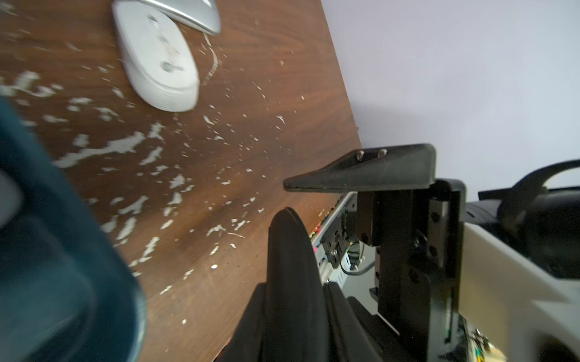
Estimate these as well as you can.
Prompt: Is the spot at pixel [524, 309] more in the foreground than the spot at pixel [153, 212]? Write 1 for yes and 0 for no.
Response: 1

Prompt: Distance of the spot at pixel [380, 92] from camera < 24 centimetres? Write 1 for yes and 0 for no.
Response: 0

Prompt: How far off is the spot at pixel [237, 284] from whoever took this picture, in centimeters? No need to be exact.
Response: approximately 24 centimetres

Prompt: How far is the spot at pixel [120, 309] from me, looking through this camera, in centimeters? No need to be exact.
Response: approximately 13 centimetres

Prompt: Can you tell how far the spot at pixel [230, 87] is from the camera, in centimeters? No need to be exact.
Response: approximately 27 centimetres

